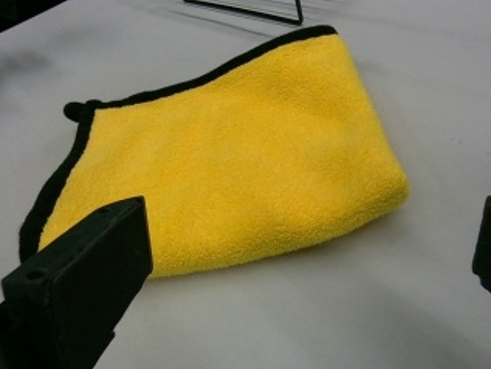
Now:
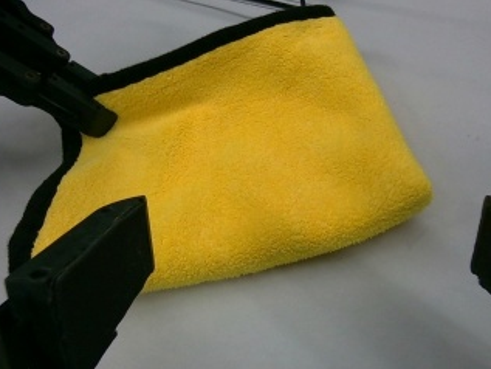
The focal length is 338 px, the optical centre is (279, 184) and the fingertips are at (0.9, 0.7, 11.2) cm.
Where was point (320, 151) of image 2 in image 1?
[308, 151]
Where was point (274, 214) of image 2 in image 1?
[261, 207]
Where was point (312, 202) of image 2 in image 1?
[296, 196]
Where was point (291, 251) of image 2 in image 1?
[275, 241]
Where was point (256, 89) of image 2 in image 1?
[258, 100]
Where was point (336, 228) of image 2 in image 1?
[317, 219]
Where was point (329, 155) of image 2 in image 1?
[316, 155]
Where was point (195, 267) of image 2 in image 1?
[187, 253]
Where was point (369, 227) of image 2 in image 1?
[348, 218]
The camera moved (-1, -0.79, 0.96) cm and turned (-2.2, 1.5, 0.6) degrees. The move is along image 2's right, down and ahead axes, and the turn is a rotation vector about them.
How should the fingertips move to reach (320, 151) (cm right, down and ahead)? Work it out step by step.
Same point in image 1: (308, 151)
Lens distortion: small
With the camera's turn undone = (308, 151) rotated by (2.2, -1.5, -0.6) degrees = (299, 138)
Shift in x = 299 − 320 = -21 px
Pixels from centre = 299 − 279 = 20 px
Depth = (focal length × move right − pixels from centre × move ahead) ÷ shift = (338 × (-1) − 20 × 0.96) ÷ (-21) = (-338 − 19.2) ÷ (-21) = -357.2 ÷ (-21) = 17.0 cm
Right of the camera = (x − centre x) × depth ÷ focal length = (320 − 279) × 17.0 ÷ 338 = 2.1 cm
Down from the camera = (y − centre y) × depth ÷ focal length = (151 − 184) × 17.0 ÷ 338 = -1.7 cm
Offset = (right, down, depth) − fingertips = (2.1, -1.7, 17.0) − (0.9, 0.7, 11.2) = (1.2, -2.4, 5.8) cm
Between the fingers? no
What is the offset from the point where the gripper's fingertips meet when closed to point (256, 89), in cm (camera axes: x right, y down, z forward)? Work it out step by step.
Same point in image 1: (258, 100)
Lens distortion: small
With the camera's turn undone = (258, 100) rotated by (2.2, -1.5, -0.6) degrees = (248, 86)
Shift in x = 248 − 256 = -8 px, too small to triangulate
Depth by eye ≈ 20.8 cm
Right of the camera = (x − centre x) × depth ÷ focal length = (256 − 279) × 20.8 ÷ 338 = -1.4 cm
Down from the camera = (y − centre y) × depth ÷ focal length = (89 − 184) × 20.8 ÷ 338 = -5.8 cm
Offset = (right, down, depth) − fingertips = (-1.4, -5.8, 20.8) − (0.9, 0.7, 11.2) = (-2.3, -6.5, 9.6) cm
Between the fingers? no
